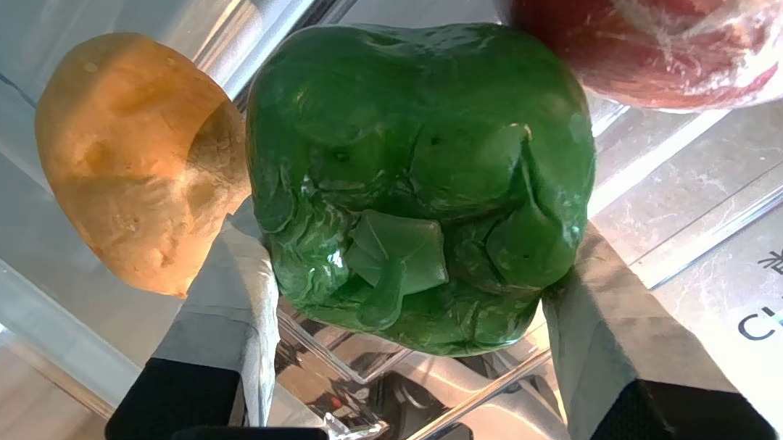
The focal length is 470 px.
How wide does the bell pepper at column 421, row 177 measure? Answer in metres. 0.064
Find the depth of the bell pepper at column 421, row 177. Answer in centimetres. 8.2
